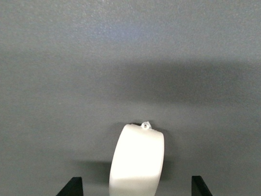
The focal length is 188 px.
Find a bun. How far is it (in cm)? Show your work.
Pixel: (136, 164)
Opposite edges: (113, 157), (162, 167)
Size in the image = √((162 − 113)² + (167 − 157)²) = 50 px
Physical size ≈ 3.7 cm
Depth = focal length × physical size ÷ size in the image = 188 × 3.7 ÷ 50 = 13.9 cm
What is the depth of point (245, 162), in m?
0.168
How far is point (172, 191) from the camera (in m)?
0.183
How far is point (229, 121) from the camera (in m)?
0.154
